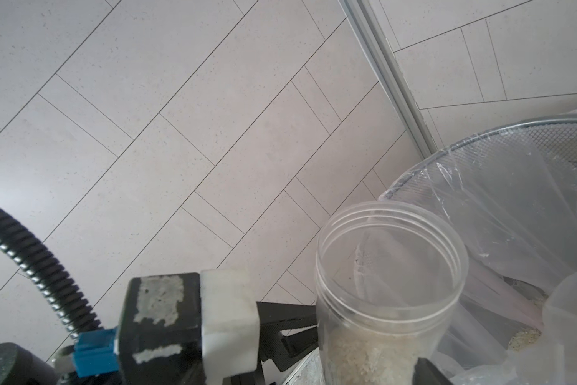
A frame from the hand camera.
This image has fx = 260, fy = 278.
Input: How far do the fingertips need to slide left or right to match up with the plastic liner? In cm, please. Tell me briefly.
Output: Looks like 26.5 cm to the right.
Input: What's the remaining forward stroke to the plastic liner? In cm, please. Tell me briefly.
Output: That'd be 19.1 cm.
